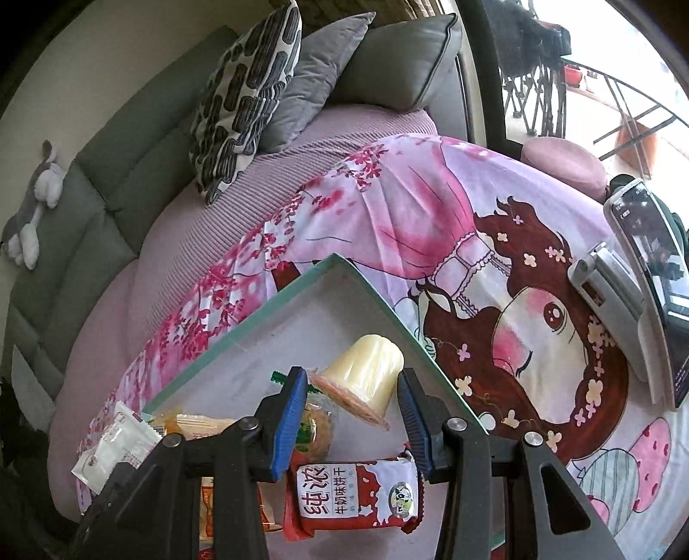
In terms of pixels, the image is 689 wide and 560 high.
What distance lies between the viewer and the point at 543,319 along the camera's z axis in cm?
14.8

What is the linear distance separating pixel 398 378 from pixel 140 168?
39.60 inches

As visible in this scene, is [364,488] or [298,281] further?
[298,281]

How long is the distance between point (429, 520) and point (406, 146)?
39.7cm

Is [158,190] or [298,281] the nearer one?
[298,281]

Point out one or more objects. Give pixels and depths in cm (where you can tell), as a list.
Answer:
- pink cartoon-print cloth (473, 241): 20.0 cm
- pale yellow jelly cup (366, 371): 11.0 cm
- red-and-white biscuit packet (358, 487): 11.4 cm
- stand (610, 290)

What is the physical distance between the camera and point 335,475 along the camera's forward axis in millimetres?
118

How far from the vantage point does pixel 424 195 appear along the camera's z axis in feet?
0.813

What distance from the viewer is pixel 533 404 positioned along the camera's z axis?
5.00 inches

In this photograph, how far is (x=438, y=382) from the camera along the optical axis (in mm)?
147

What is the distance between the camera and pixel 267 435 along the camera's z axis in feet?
0.240

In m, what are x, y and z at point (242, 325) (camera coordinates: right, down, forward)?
(-0.095, 0.019, 0.221)

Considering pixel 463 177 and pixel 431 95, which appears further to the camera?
pixel 431 95

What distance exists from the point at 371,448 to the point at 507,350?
11.0 cm

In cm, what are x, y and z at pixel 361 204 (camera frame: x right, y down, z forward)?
(1.3, -11.0, 28.0)

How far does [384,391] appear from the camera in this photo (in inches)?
4.25

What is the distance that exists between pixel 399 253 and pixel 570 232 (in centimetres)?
16.4

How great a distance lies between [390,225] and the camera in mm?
247
